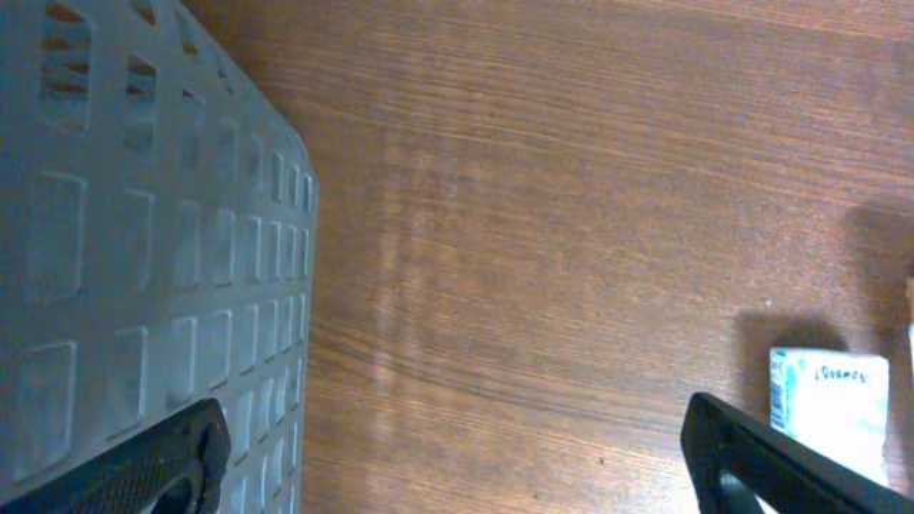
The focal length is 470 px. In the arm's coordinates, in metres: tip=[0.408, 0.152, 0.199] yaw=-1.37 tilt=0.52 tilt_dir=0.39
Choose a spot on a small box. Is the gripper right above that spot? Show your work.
Small box: at (827, 407)
Going straight down, the gripper lands at: (490, 326)
Gap right in the picture ≈ 0.187 m
Gap up in the picture ≈ -0.039 m
Picture right, in the arm's axes = (cos(yaw), sin(yaw)) = (cos(-1.37), sin(-1.37)) = (0.199, -0.980)
Picture up, in the arm's axes = (-sin(yaw), cos(yaw)) = (0.980, 0.199)
Move = gap right * picture right + gap up * picture up = 0.187 * (0.199, -0.980) + (-0.039) * (0.980, 0.199) = (-0.001, -0.191) m
Goal = tip + move = (0.408, 0.152) + (-0.001, -0.191) = (0.407, -0.039) m
Length of the move = sqrt((-0.001)^2 + (-0.191)^2) = 0.191 m
Lined up (within 0.02 m)? 0.191 >= 0.02, so no
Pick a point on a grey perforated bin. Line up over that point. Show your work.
Grey perforated bin: at (143, 214)
Going straight down, the gripper lands at: (490, 326)
Gap right in the picture ≈ -0.088 m
Gap up in the picture ≈ 0.046 m
Picture right, in the arm's axes = (cos(yaw), sin(yaw)) = (cos(-1.37), sin(-1.37)) = (0.199, -0.980)
Picture up, in the arm's axes = (-sin(yaw), cos(yaw)) = (0.980, 0.199)
Move = gap right * picture right + gap up * picture up = -0.088 * (0.199, -0.980) + 0.046 * (0.980, 0.199) = (0.028, 0.095) m
Goal = tip + move = (0.408, 0.152) + (0.028, 0.095) = (0.436, 0.247) m
Length of the move = sqrt(0.028^2 + 0.095^2) = 0.099 m
Lined up to begin with (within 0.02 m)? 0.099 >= 0.02, so no
